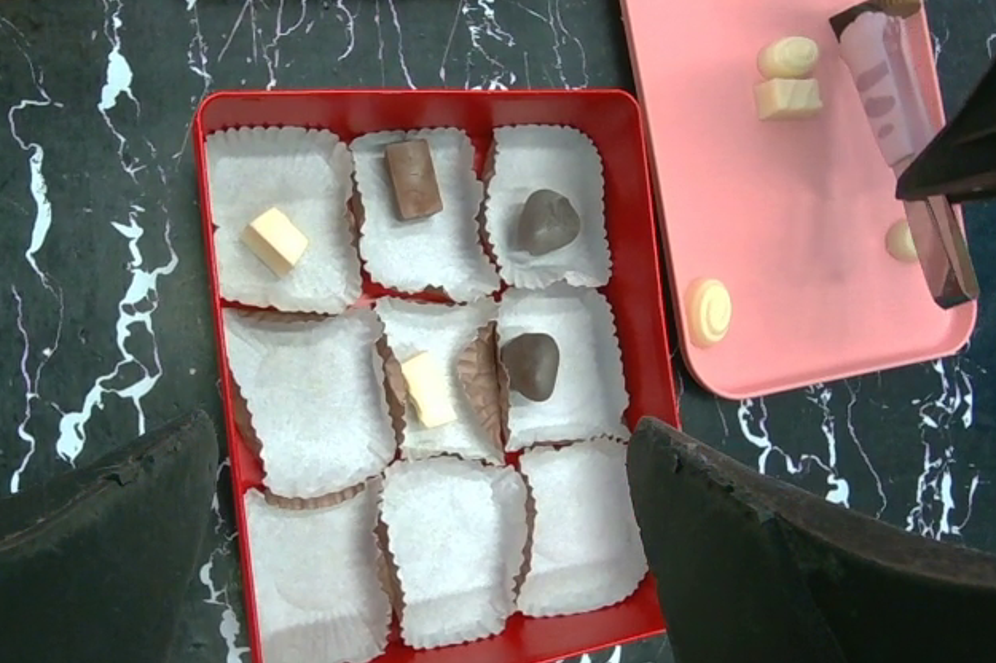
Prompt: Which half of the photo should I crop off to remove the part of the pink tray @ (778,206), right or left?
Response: right

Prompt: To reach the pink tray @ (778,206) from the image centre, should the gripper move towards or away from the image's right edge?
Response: towards

